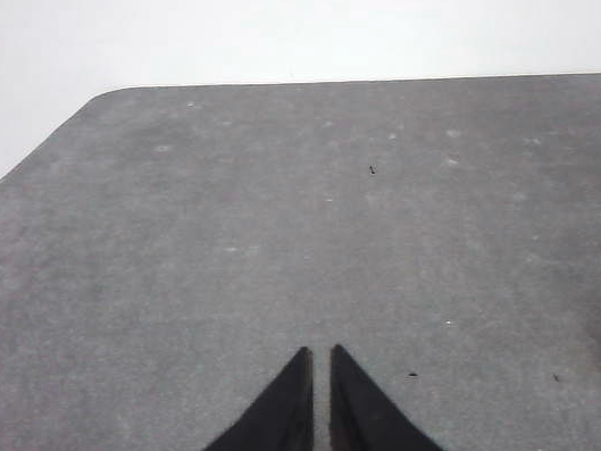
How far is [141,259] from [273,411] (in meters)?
0.303

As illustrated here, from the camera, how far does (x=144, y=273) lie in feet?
1.178

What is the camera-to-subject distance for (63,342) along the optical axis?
30.5 centimetres

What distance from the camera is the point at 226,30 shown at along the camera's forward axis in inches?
26.91

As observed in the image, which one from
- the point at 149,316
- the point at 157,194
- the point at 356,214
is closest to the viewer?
the point at 149,316

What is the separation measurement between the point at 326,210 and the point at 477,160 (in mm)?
169

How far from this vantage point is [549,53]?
27.25 inches

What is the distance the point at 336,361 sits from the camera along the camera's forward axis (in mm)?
112

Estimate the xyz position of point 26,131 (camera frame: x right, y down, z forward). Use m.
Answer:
(-0.387, -0.133, 0.756)

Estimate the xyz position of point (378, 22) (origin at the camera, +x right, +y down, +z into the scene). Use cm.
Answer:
(10.2, -26.4, 67.5)

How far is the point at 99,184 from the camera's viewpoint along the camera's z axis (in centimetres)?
47.9

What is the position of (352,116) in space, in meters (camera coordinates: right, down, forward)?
(0.061, -0.127, 0.603)

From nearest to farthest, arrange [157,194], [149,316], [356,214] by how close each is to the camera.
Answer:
[149,316]
[356,214]
[157,194]

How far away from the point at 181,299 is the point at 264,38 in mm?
461

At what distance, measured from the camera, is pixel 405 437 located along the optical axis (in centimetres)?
8.0

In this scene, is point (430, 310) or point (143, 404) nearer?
point (143, 404)

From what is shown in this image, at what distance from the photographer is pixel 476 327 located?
0.296 meters

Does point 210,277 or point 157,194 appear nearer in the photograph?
point 210,277

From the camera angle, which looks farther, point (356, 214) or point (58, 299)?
point (356, 214)

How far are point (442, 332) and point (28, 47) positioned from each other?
0.662 meters

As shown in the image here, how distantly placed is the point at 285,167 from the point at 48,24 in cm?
41.2

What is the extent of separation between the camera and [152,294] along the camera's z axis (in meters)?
0.339

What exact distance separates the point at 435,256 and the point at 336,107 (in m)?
0.324
